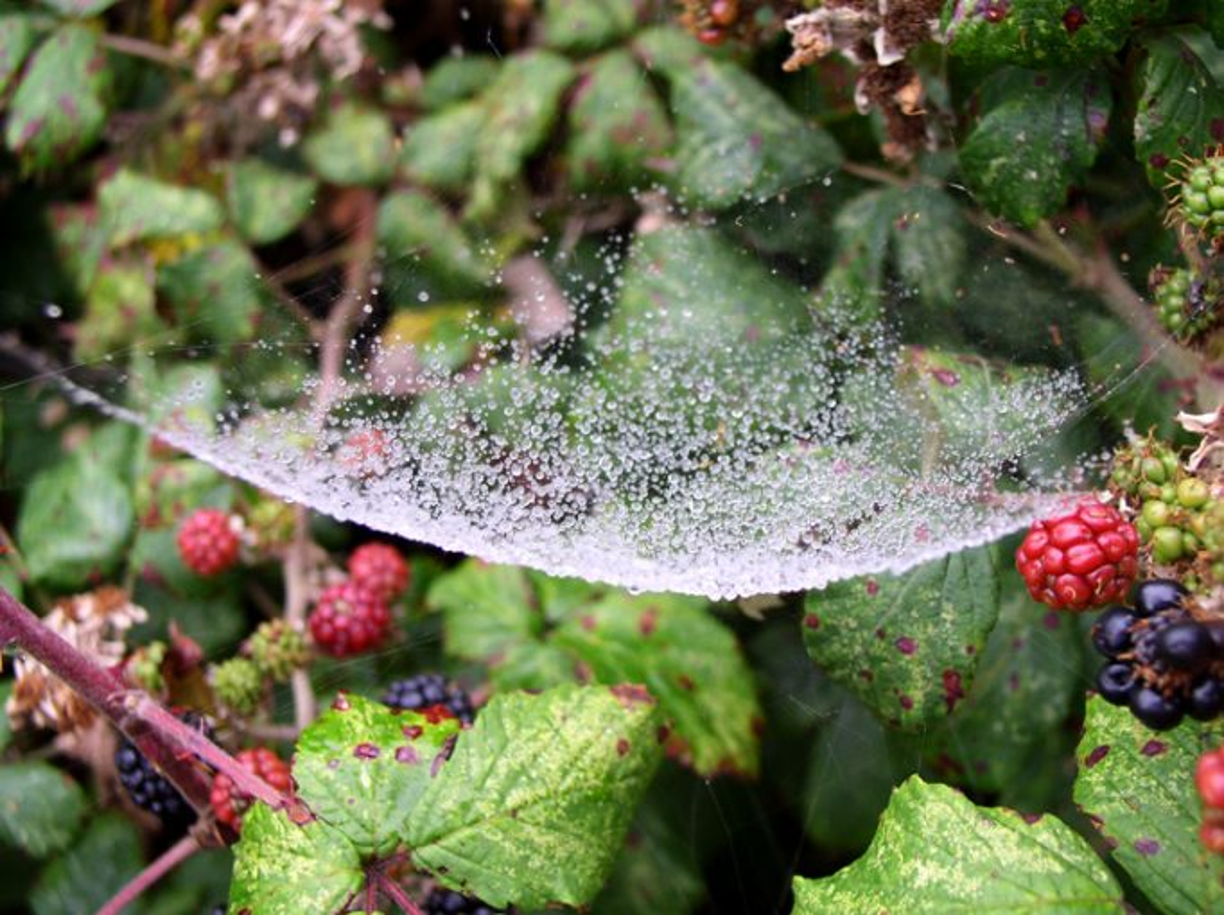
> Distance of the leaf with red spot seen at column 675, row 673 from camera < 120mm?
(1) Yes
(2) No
2
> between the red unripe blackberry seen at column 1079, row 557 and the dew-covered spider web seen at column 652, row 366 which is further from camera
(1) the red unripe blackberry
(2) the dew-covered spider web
2
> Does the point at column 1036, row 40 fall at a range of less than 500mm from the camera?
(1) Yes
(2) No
1
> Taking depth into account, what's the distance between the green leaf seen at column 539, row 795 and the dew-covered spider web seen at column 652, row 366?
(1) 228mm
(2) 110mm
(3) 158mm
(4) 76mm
4
